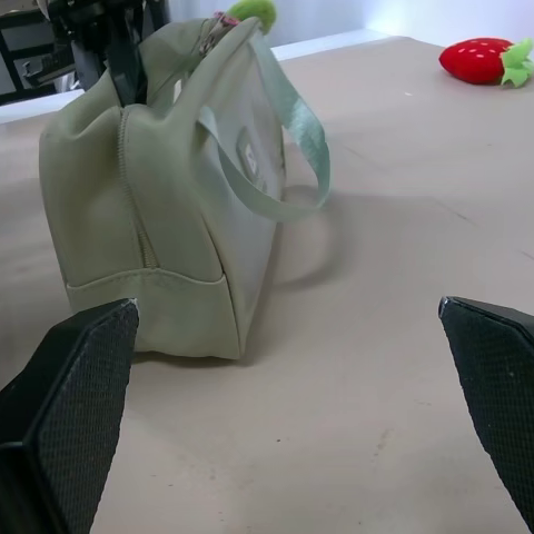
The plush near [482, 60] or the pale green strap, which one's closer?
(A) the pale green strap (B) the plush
(A) the pale green strap
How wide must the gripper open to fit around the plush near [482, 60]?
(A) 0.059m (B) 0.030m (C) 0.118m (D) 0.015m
(A) 0.059m
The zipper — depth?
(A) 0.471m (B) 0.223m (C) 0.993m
(B) 0.223m
